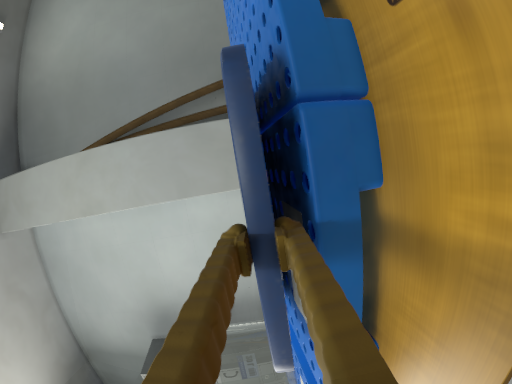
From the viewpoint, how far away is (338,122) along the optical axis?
0.216m

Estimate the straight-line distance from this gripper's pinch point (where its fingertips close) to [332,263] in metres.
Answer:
0.074

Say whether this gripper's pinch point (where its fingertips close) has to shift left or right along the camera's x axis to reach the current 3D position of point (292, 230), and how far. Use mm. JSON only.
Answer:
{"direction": "right", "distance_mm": 24}

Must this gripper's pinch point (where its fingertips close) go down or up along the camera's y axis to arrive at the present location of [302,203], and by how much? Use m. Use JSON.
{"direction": "up", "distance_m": 0.036}

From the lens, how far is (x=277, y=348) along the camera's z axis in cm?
23.0

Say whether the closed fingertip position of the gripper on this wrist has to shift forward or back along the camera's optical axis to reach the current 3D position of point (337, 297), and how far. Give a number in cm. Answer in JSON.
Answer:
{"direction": "back", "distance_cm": 13.0}

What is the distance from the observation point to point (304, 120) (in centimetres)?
21.3

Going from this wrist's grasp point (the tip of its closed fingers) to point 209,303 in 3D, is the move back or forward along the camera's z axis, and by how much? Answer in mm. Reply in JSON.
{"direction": "back", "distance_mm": 118}

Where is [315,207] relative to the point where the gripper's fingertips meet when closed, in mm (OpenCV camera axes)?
(49, -33, -5)

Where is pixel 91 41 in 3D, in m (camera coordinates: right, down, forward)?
(-1.343, -1.228, 1.427)

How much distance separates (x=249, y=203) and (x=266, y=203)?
0.57 inches

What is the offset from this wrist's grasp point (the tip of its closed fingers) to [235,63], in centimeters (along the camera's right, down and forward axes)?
(-2.4, -15.9, -3.6)

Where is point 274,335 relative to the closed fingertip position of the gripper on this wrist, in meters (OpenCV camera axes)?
(0.013, 0.102, -0.001)

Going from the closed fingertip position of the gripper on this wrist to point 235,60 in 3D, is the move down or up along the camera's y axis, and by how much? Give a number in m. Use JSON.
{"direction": "up", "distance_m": 0.163}

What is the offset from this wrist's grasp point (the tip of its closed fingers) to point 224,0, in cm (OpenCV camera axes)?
(-10.9, -66.9, 39.7)

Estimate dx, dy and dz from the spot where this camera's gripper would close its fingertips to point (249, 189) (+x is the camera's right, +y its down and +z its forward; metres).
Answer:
(-0.012, -0.050, -0.023)

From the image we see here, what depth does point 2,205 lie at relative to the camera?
3.564 feet

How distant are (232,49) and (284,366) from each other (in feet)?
1.119

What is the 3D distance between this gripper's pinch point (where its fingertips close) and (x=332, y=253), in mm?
70

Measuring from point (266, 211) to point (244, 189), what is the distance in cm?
2.6
